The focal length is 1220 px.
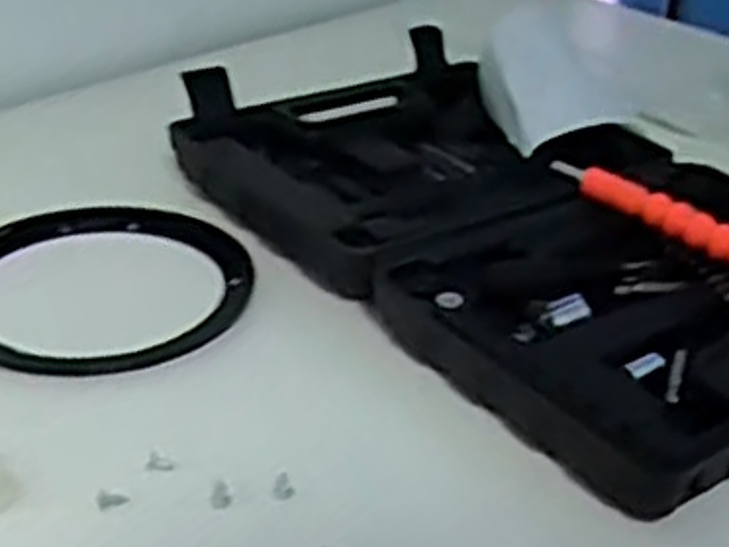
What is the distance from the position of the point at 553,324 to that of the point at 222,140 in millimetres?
211

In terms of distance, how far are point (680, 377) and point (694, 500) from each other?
0.052 metres

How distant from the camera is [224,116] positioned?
64.4 centimetres

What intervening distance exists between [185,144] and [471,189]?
5.79 inches

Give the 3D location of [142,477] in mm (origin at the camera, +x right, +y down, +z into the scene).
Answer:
(-77, 71, 431)

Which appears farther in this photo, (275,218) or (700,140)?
(700,140)

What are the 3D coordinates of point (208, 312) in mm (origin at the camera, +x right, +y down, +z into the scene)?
(-66, 17, 521)

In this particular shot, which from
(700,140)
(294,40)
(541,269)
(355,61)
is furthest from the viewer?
(294,40)

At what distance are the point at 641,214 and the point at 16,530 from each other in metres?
0.297

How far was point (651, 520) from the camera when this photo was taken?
0.417 metres

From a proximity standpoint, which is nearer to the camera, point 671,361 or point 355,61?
point 671,361

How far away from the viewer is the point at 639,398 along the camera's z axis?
0.454 metres

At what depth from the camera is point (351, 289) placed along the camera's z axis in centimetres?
52.3

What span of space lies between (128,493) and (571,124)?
32.7 centimetres

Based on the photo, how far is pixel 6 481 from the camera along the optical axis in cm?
42.5

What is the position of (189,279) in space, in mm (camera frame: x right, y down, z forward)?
(-78, 3, 553)

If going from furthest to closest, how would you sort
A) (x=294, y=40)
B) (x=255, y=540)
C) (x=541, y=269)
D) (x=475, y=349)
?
1. (x=294, y=40)
2. (x=541, y=269)
3. (x=475, y=349)
4. (x=255, y=540)

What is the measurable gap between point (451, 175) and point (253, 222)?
0.382 ft

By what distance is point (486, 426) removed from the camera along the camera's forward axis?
46.4cm

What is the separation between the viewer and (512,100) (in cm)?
67.1

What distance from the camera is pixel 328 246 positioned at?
52.7 cm

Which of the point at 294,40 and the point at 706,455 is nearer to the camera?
the point at 706,455

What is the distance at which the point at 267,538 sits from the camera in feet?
1.335
